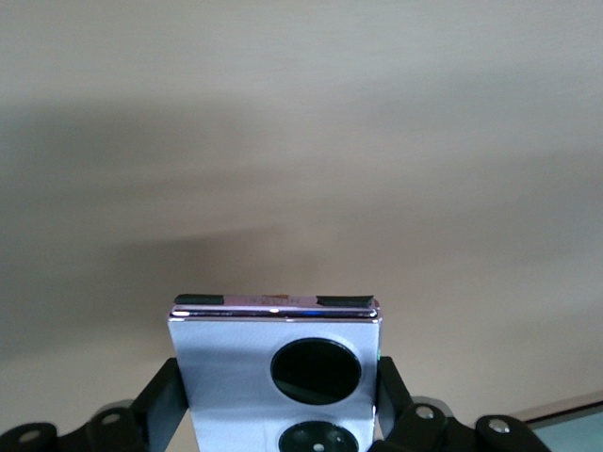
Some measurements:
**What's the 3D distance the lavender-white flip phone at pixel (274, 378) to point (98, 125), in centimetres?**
approx 16.5 cm

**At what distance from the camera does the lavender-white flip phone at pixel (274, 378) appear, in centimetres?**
Looks like 13.2 cm.

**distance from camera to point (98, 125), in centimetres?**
The depth is 19.8 cm.

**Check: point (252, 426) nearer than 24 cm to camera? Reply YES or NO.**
YES

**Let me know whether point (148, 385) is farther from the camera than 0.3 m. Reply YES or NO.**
NO

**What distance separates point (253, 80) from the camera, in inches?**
I'd say 8.2 in.

